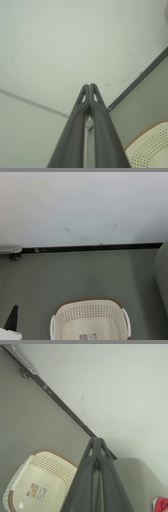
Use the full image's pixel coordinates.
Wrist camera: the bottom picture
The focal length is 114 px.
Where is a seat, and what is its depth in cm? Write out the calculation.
Location: (136, 477)
Opposite edges: (122, 458), (152, 502)
Span in pixels = sqrt((152 - 122)^2 + (502 - 458)^2) = 53 px
Real span ≈ 29.6 cm
Depth = focal length * real span / span in pixels = 114 * 29.6 / 53 = 63.7 cm
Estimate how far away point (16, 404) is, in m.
0.581
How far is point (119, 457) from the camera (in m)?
1.121
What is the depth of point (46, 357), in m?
0.653
